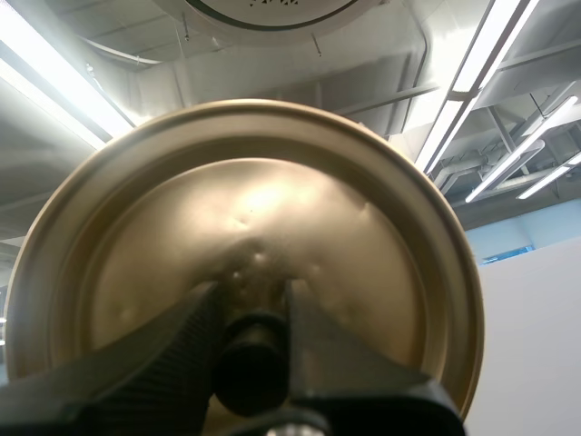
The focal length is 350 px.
**Question:** 8.8 feet: is the spot at pixel (375, 21) farther than that from the camera? Return a boolean.
**Answer:** False

**Question:** Estimate the true distance between the spot at pixel (221, 65) and the spot at pixel (14, 215). [feet] Digits only.
**Answer:** 7

**Question:** What is the distance between the camera and the spot at pixel (173, 33), in feet? Digits only.
**Answer:** 6

**Question:** the depth at the spot at pixel (14, 215), in feet? Digits only.
**Answer:** 10

**Question:** what depth is the spot at pixel (221, 65) at
[feet] Digits only.
**Answer:** 7

**Question:** Give the range difference of the spot at pixel (15, 126) relative to the spot at pixel (524, 271). [feet] Digits only.
**Answer:** 5

